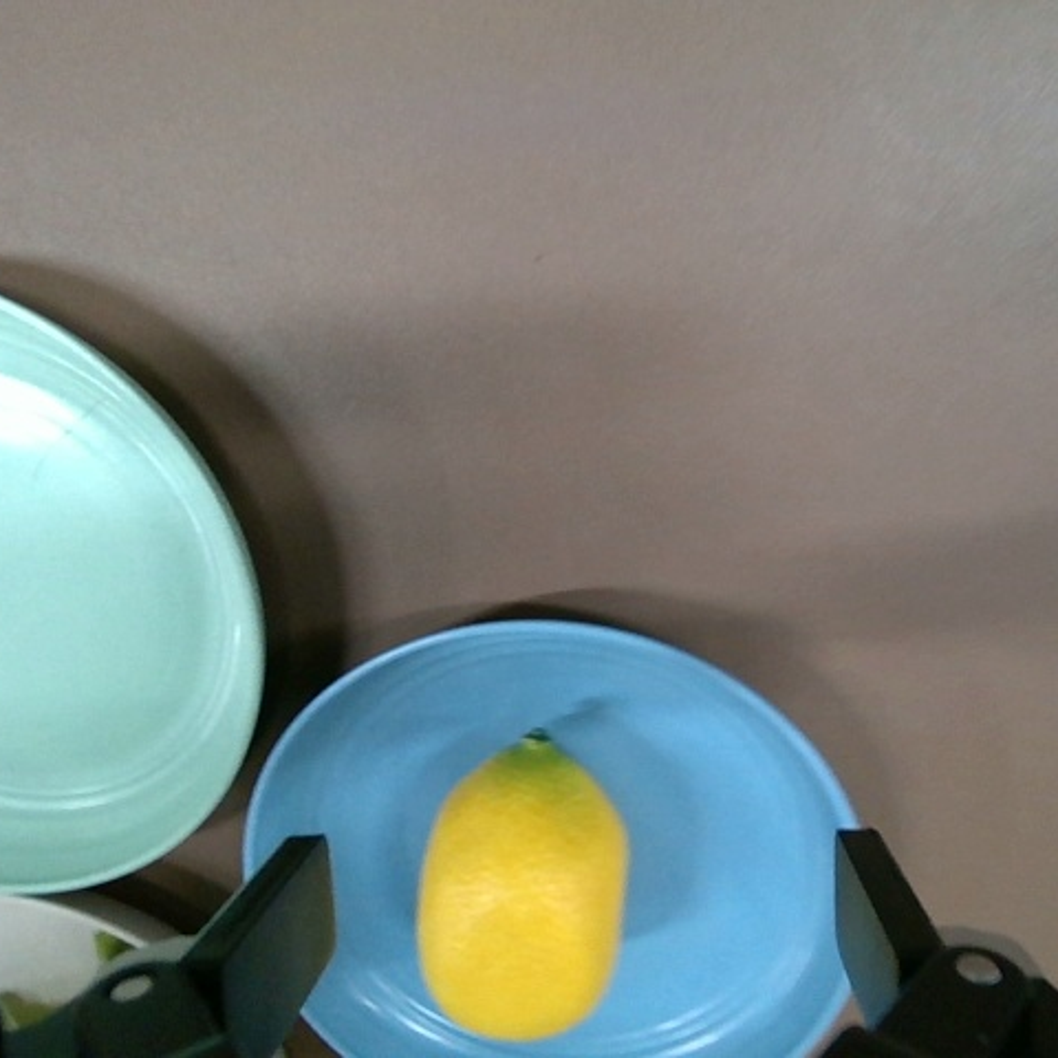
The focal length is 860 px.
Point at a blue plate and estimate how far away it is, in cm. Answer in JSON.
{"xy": [732, 805], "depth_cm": 27.5}
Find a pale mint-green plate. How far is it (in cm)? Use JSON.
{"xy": [95, 600], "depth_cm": 26.8}
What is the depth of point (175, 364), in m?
0.251
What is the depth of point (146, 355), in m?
0.251
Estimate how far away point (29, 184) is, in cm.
23.8
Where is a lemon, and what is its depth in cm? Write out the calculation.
Position in the image: (521, 893)
Edges: (421, 875), (625, 896)
Span in the image = √((625 − 421)² + (896 − 875)²) = 205 px
Real span ≈ 5.8 cm
Distance = focal length × real span / span in the image = 860 × 5.8 / 205 = 24.3 cm
